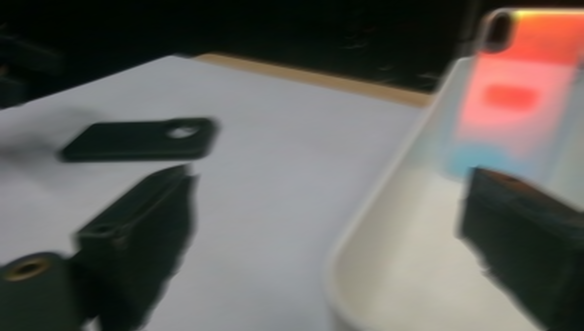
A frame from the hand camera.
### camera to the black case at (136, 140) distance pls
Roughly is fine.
35 cm.

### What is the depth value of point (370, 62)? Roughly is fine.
202 cm.

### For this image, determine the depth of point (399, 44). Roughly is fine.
182 cm.

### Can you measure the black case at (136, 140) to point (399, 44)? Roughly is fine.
181 cm.

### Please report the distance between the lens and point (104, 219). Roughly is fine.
7 cm.

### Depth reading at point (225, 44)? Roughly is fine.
163 cm.

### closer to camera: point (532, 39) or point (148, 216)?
Point (148, 216).

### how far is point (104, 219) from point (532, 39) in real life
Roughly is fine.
31 cm.

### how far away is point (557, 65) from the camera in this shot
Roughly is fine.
24 cm.

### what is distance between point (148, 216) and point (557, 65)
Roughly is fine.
30 cm.

